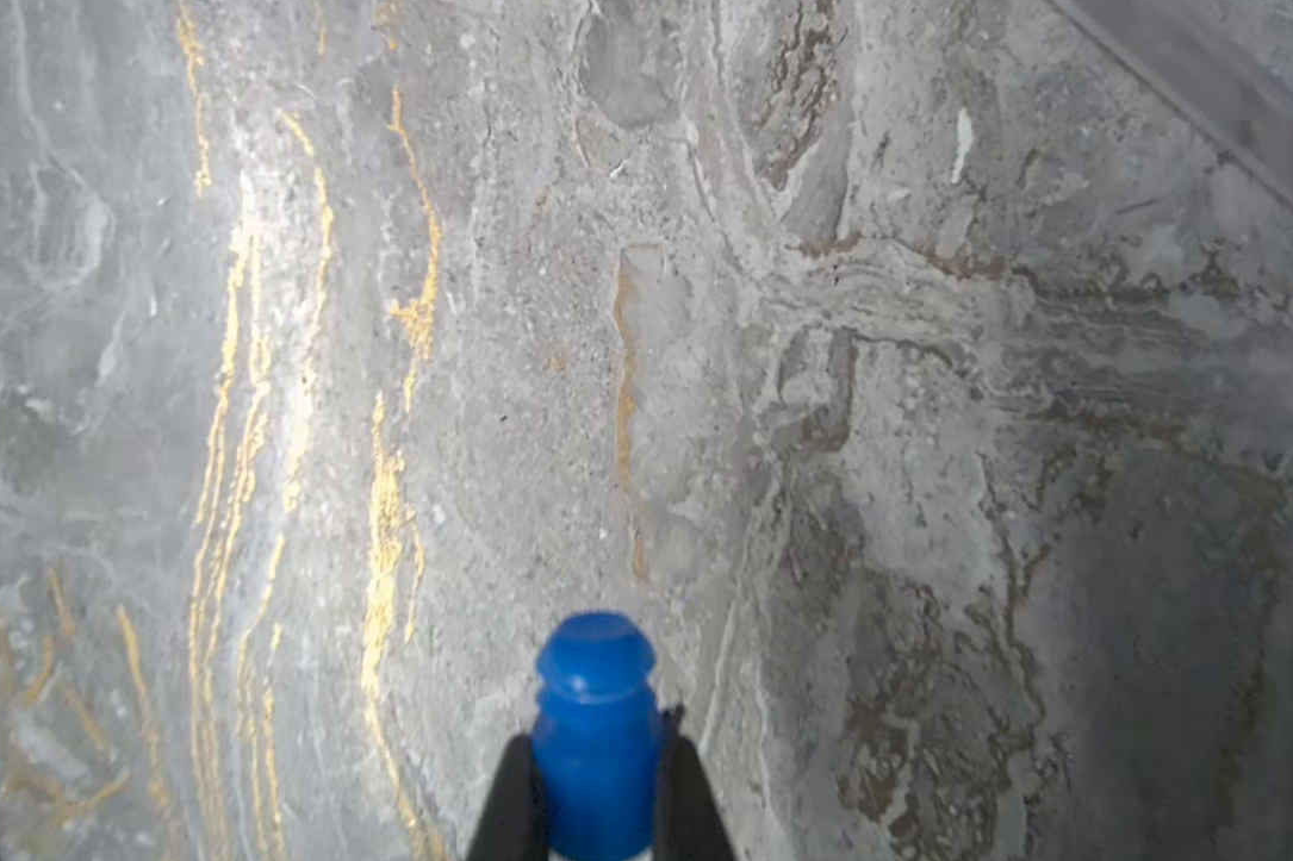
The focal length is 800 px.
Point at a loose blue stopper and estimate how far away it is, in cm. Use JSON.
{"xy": [589, 686], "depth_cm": 8.7}
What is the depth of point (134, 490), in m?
0.174
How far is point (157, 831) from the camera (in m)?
0.174
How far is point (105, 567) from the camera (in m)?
0.174
